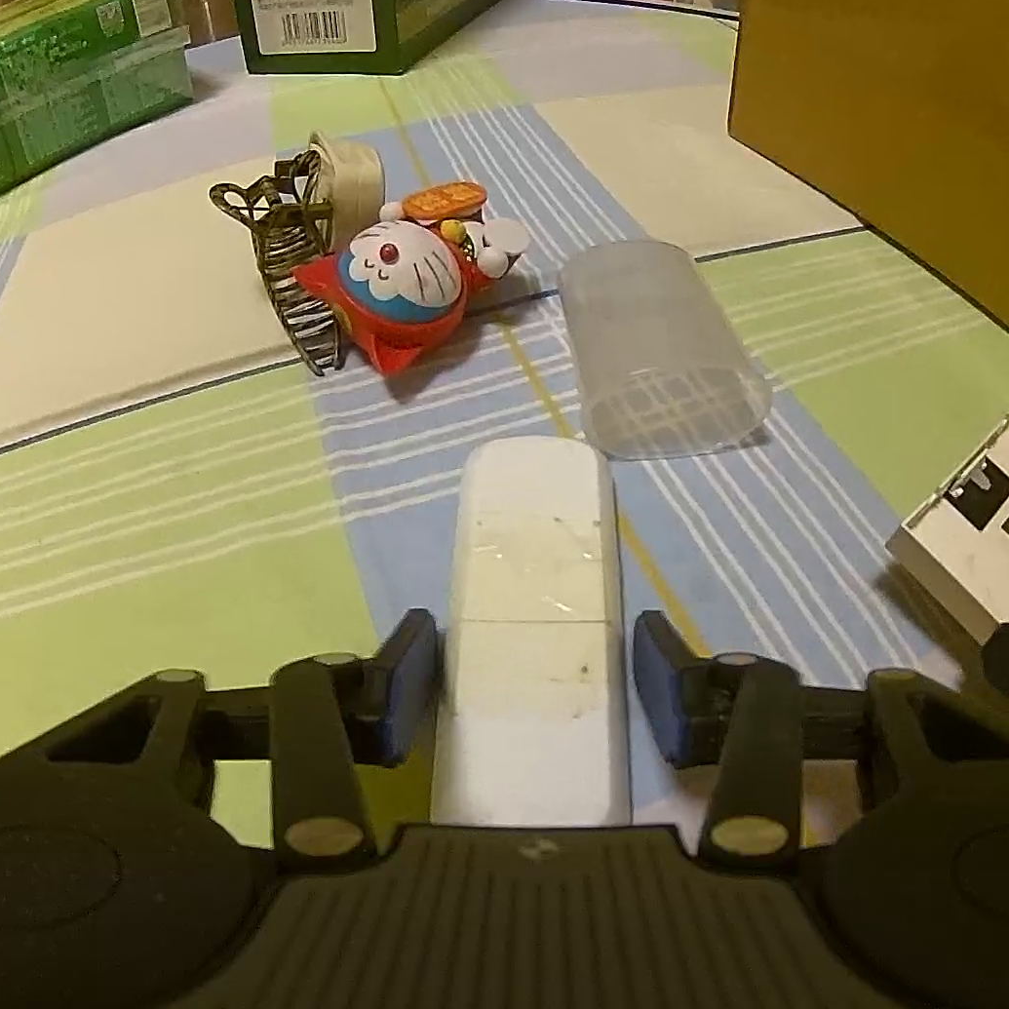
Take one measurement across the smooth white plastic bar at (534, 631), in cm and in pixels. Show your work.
Real span ~ 3.7 cm
Endpoints: (447, 631), (622, 631)
Span in the image = 622 - 447 = 175 px
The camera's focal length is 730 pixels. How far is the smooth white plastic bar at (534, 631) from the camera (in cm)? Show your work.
Distance = focal length * real span / span in the image = 730 * 3.7 / 175 = 15.4 cm
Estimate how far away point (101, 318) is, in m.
0.257
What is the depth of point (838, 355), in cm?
24.2
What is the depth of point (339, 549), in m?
0.188
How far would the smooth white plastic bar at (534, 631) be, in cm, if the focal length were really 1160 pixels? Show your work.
Distance = focal length * real span / span in the image = 1160 * 3.7 / 175 = 24.5 cm
